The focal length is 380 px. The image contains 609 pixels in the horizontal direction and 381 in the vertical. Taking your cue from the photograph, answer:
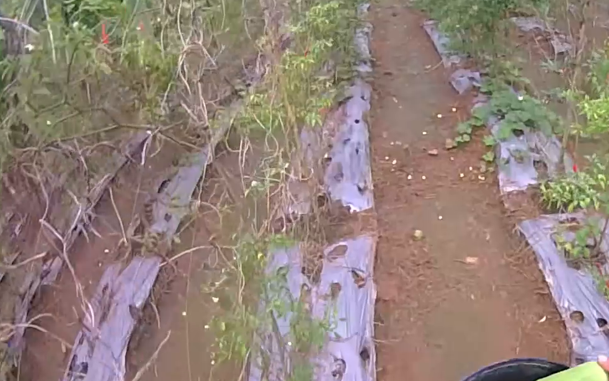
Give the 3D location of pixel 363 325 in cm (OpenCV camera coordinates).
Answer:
(23.8, 57.9, 155.2)

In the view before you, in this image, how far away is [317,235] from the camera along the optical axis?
79.01 inches

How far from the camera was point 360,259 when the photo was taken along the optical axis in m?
1.871

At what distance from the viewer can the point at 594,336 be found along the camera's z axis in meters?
1.112

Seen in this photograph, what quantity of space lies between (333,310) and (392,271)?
398 mm

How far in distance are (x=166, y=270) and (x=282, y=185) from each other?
1.214 meters

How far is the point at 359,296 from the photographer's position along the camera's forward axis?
170.2cm

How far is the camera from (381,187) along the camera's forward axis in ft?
8.095

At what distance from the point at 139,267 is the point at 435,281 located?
74.31 inches

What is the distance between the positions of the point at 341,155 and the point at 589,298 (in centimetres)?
184.6

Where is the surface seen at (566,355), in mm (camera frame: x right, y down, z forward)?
(1026, 678, 1162)

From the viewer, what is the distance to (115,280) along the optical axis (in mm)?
2346

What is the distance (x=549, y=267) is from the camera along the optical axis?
146.2 centimetres

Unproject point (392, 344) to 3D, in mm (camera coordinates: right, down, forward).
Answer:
(355, 664, 1516)

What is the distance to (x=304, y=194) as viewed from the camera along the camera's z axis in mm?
2176

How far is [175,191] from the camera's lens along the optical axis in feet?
9.791
